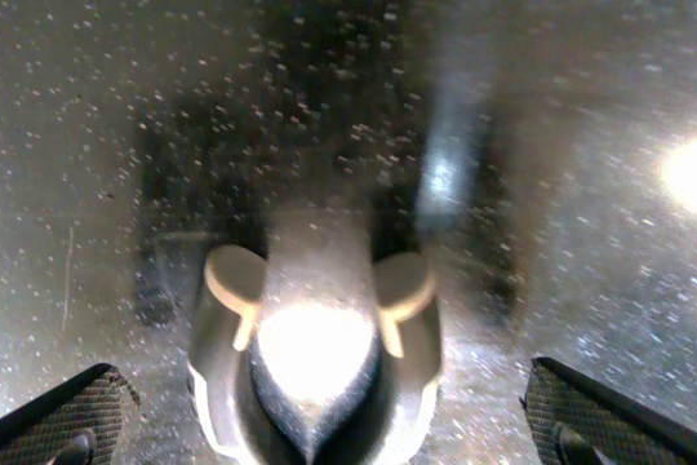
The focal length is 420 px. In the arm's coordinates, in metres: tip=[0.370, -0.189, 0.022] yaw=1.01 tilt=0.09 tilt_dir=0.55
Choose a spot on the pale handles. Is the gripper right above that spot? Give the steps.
Pale handles: at (407, 287)
Where the gripper would land: (312, 357)
Error right in the picture ≈ 0.019 m
Error up in the picture ≈ 0.027 m
Picture right, in the arm's axes = (cos(yaw), sin(yaw)) = (cos(1.01), sin(1.01)) = (0.532, 0.847)
Picture up, in the arm's axes = (-sin(yaw), cos(yaw)) = (-0.847, 0.532)
Move = error right · picture right + error up · picture up = 0.019 · (0.532, 0.847) + 0.027 · (-0.847, 0.532) = (-0.013, 0.030) m
New position = tip + move = (0.370, -0.189) + (-0.013, 0.030) = (0.357, -0.159) m
Distance to move = √((-0.013)² + 0.030²) = 0.033 m
Lined up (within 0.02 m)? 0.033 ≥ 0.02, so no
